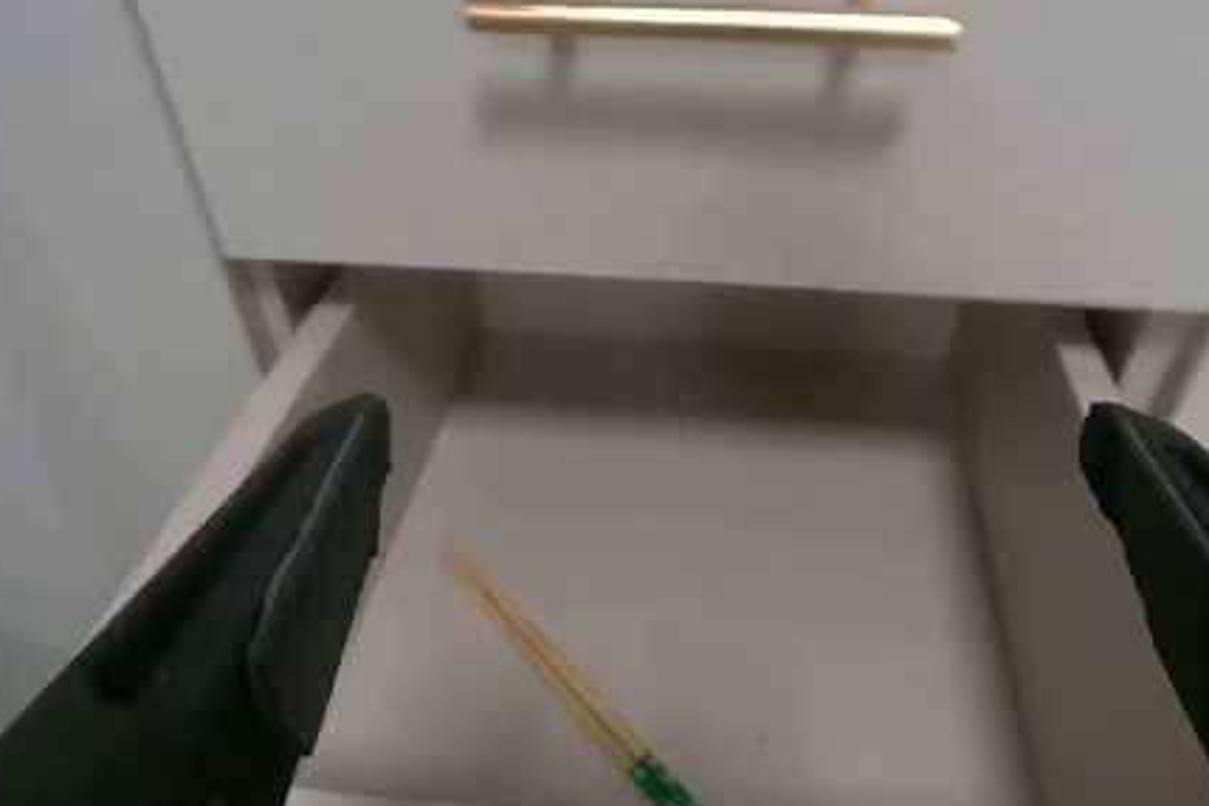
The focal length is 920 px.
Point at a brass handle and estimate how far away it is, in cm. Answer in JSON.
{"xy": [562, 12], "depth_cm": 26.7}
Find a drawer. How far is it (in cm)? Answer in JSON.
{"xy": [1038, 167], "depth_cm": 31.0}
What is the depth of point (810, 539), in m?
0.459
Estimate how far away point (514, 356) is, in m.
0.557
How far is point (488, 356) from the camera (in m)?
0.557
